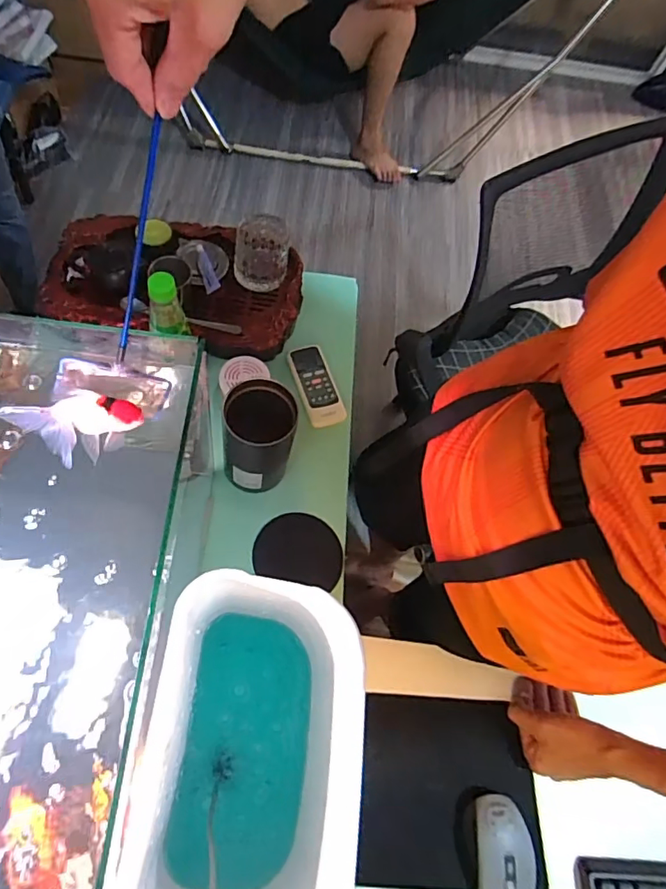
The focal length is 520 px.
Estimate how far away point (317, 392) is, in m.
0.752
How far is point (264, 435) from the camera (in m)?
0.605
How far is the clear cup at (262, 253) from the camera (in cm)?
78.8
